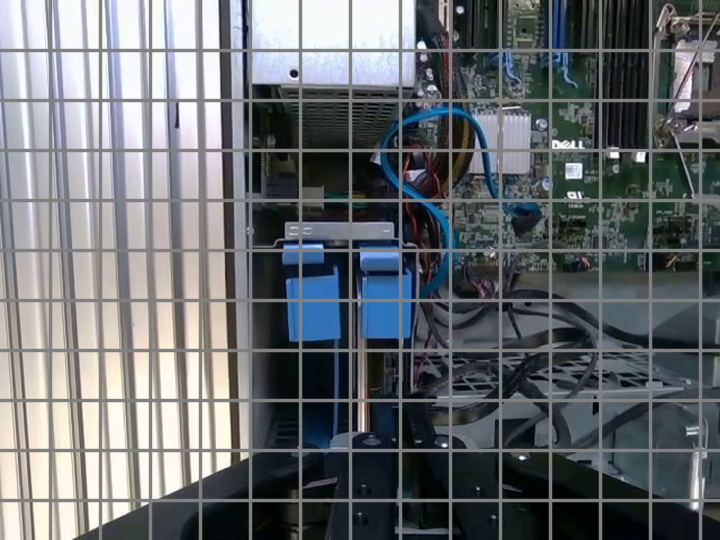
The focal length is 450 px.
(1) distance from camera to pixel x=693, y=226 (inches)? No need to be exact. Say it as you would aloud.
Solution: thirteen inches
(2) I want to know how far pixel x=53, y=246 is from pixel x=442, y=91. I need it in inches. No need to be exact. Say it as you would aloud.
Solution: eleven inches
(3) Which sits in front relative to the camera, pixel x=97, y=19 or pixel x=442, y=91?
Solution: pixel x=442, y=91
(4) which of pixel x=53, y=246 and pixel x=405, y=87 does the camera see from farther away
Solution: pixel x=53, y=246
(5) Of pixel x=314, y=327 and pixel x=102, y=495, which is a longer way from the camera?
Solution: pixel x=102, y=495
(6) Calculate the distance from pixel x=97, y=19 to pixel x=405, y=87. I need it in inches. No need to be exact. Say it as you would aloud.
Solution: ten inches
